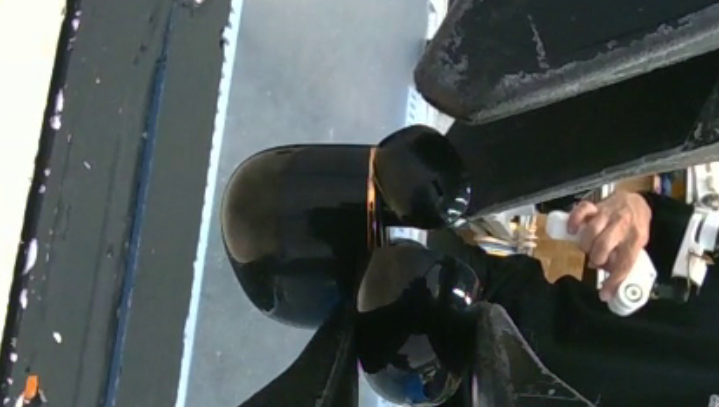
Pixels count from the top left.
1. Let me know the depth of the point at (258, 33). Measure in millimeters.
495 millimeters
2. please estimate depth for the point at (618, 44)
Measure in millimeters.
108 millimeters
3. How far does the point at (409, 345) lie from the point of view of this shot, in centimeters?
12.3 centimeters
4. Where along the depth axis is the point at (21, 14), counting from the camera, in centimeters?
31.9 centimeters
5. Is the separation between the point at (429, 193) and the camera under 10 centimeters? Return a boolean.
false
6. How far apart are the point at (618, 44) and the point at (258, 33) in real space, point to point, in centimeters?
41.0 centimeters
